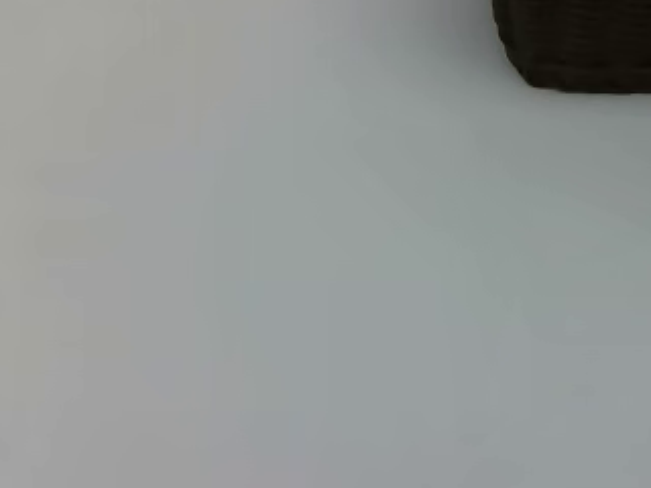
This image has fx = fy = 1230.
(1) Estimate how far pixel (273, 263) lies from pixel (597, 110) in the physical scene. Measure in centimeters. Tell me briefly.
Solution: 16.4 cm
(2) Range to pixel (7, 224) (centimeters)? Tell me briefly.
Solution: About 51.4 cm from the camera.
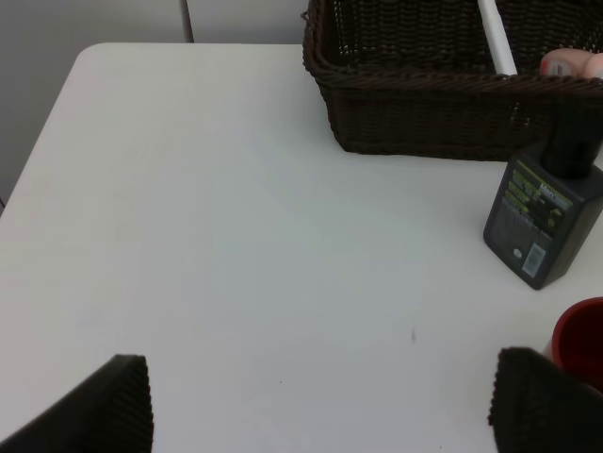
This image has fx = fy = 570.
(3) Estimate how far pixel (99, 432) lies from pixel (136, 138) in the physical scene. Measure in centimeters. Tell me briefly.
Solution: 50.5 cm
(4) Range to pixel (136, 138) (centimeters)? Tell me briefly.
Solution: About 56.6 cm from the camera.
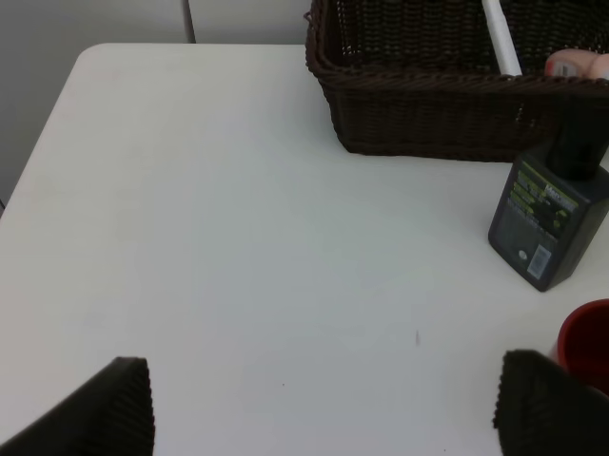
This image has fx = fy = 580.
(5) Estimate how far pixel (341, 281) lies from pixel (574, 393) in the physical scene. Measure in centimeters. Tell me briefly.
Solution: 36.2 cm
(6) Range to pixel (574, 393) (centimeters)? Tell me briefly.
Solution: About 9.9 cm from the camera.
